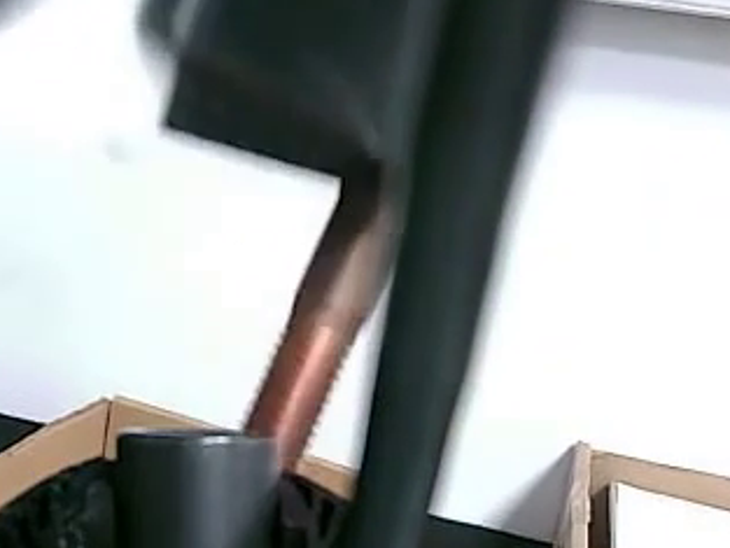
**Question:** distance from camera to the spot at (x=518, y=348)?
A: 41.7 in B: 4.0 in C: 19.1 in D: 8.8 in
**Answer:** C

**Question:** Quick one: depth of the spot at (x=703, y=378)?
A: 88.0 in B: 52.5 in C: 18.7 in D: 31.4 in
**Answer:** C

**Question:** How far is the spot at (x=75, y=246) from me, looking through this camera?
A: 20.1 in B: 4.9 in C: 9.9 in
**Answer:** A

